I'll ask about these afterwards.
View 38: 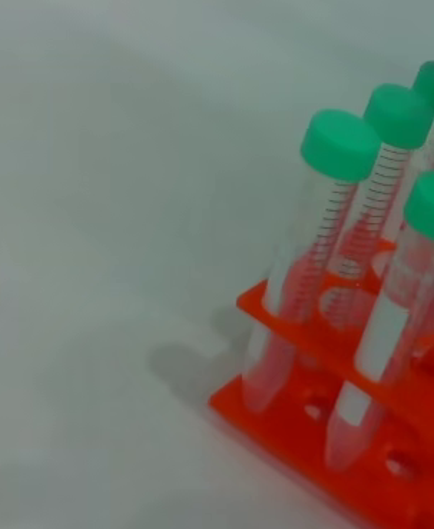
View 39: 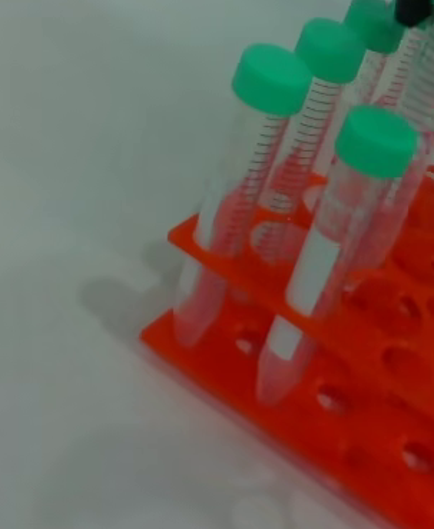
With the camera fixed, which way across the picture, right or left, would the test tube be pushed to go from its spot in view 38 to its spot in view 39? left
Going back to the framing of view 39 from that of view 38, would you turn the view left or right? right
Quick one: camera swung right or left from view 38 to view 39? right
